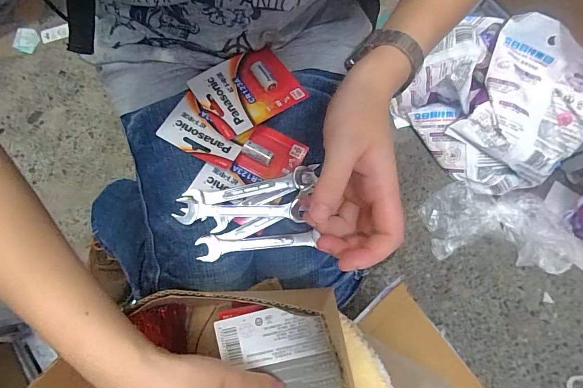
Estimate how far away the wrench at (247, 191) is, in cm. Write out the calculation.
Edge pixels: (178, 201), (315, 173)
True span across the view ≈ 15.1 cm
Span in pixels = √((315 - 178)² + (201 - 173)²) = 140 px
Focal length ≈ 370 px
Distance = focal length × true span / span in pixels = 370 × 15.1 / 140 = 39.9 cm
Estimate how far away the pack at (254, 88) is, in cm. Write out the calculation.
Edge pixels: (206, 113), (287, 68)
True span across the view ≈ 10.6 cm
Span in pixels = √((287 - 206)² + (113 - 68)²) = 93 px
Distance = focal length × true span / span in pixels = 370 × 10.6 / 93 = 42.2 cm
